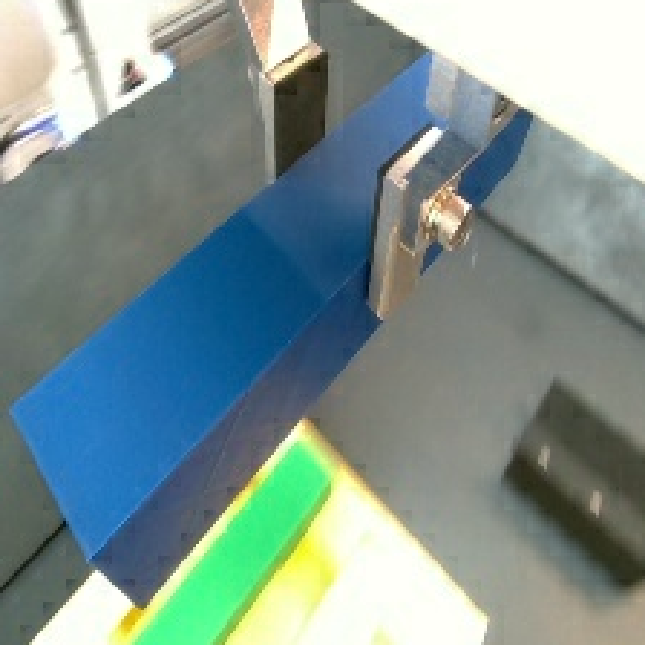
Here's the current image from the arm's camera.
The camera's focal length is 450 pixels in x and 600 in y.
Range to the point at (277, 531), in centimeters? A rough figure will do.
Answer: 32
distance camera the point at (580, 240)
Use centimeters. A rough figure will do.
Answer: 54
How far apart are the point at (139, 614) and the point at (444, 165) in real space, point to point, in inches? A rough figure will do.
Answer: 12
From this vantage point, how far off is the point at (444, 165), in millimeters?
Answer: 119
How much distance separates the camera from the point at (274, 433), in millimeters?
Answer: 148
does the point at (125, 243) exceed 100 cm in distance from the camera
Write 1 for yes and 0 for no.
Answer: 0
